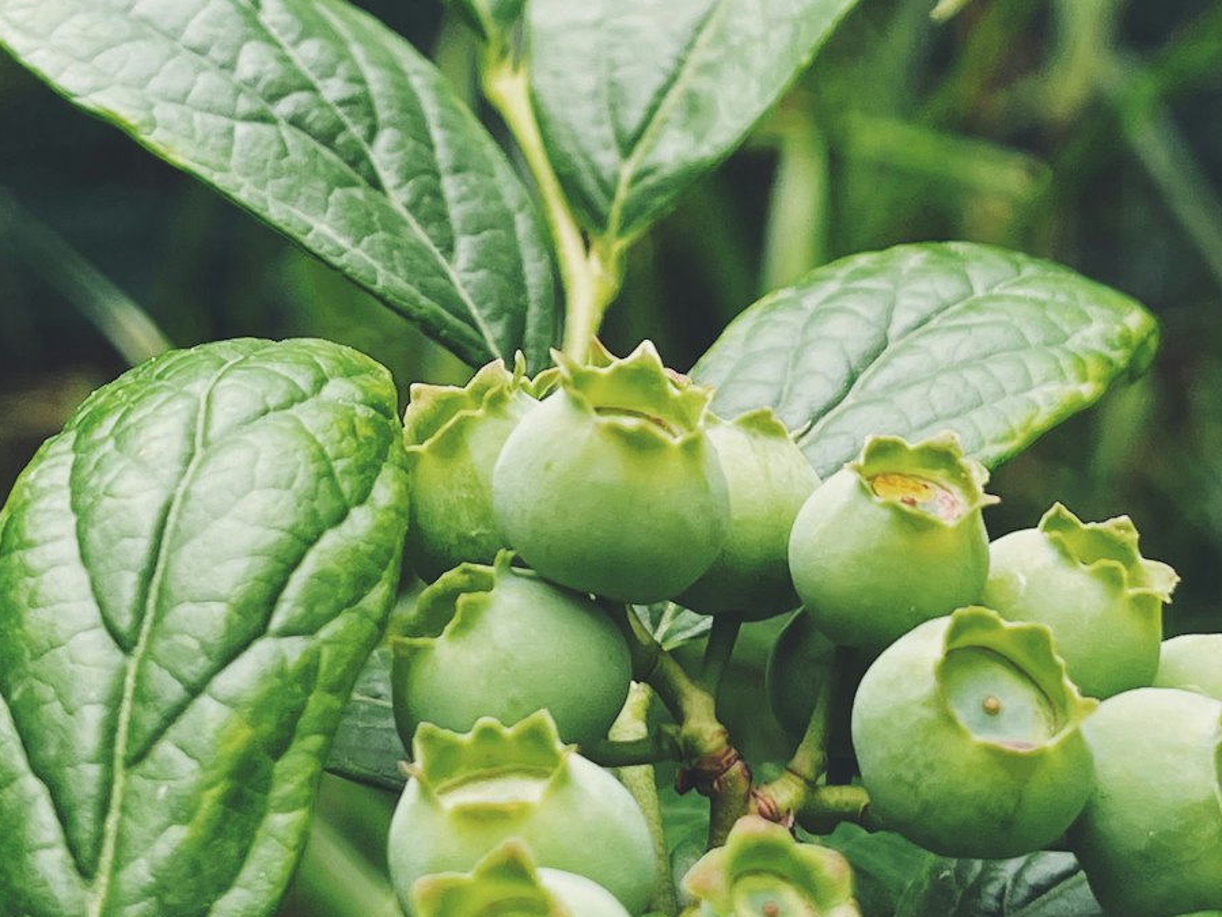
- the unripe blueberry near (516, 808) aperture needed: 0.010 m
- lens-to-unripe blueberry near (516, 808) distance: 0.106 m
